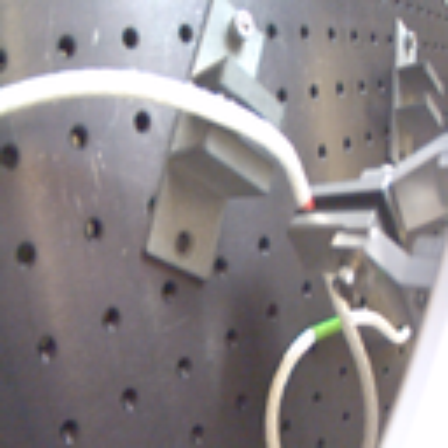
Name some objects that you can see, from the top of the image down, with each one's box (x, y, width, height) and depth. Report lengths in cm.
1. gray plastic bracket: [147, 0, 137, 280], 13.2 cm
2. gray plastic bracket: [388, 21, 56, 140], 24.5 cm

